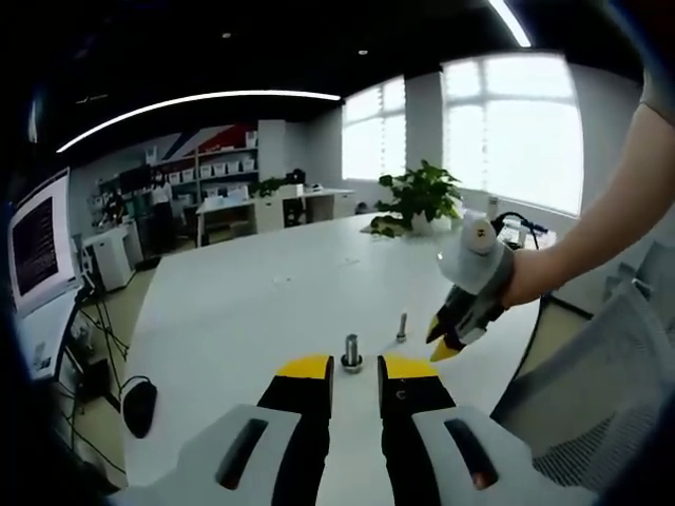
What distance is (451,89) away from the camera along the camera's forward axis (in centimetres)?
207.9

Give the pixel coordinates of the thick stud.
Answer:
(351,352)

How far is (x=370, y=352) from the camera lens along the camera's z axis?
371 millimetres

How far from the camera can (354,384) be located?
304mm

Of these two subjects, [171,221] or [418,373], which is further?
[171,221]

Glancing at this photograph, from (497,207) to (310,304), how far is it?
1.139m

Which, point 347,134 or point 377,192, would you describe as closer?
point 377,192

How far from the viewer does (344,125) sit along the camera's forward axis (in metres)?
4.017

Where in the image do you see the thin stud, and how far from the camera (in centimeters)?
(402, 326), 38.3 centimeters

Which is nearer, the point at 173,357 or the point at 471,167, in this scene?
the point at 173,357

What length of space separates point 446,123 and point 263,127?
4398mm

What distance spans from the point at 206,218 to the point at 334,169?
2.983 m

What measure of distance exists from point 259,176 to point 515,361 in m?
5.630

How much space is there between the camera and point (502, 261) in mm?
192

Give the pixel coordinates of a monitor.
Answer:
(38, 238)

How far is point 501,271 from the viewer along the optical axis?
19.7 cm

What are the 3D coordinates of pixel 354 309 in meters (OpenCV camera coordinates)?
(0.004, 0.119, 0.498)

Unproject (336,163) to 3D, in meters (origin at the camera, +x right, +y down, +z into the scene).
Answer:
(-0.349, -1.988, 4.481)

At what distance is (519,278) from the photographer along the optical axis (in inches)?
7.72

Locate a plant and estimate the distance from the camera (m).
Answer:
(422,195), 0.964 m

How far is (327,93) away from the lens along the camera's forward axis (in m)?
3.799
